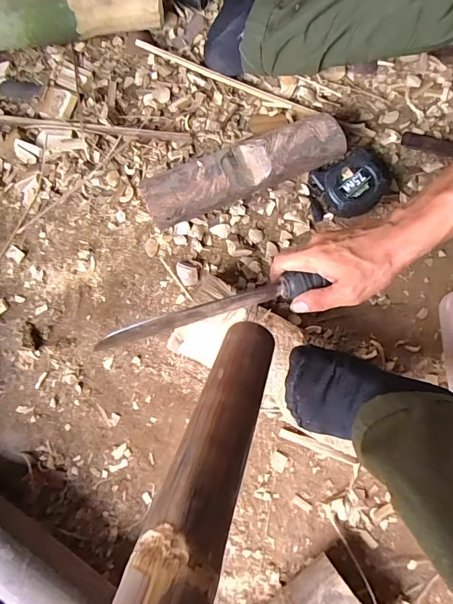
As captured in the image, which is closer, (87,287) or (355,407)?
(355,407)

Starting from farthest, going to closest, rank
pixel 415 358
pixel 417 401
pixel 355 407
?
1. pixel 415 358
2. pixel 355 407
3. pixel 417 401

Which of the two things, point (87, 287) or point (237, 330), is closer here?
point (237, 330)

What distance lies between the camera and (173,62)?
554mm

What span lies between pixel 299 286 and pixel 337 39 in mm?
314

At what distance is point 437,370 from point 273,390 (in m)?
0.233

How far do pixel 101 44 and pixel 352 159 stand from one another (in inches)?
16.28

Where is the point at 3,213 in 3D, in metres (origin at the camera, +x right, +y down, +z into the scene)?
(-0.317, -0.126, 0.529)

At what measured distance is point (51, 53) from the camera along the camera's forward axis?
0.544 meters

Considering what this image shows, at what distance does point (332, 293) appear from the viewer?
38.6 centimetres

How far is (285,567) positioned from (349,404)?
0.232 metres

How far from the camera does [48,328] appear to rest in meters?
0.528

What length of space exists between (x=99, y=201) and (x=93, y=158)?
63mm

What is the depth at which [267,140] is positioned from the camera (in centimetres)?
50.1

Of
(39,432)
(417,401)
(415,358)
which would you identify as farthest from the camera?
(415,358)

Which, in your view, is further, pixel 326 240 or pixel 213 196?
pixel 213 196

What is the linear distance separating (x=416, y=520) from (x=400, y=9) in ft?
1.588

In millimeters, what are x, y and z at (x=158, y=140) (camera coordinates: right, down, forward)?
(-100, -238, 547)

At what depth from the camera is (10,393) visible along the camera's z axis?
0.511 metres

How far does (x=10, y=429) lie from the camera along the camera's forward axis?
49.7 centimetres

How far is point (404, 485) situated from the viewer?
0.947 ft

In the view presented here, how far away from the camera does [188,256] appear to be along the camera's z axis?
54.8 centimetres

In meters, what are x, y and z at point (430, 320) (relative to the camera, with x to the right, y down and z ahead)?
(0.279, 0.021, 0.568)
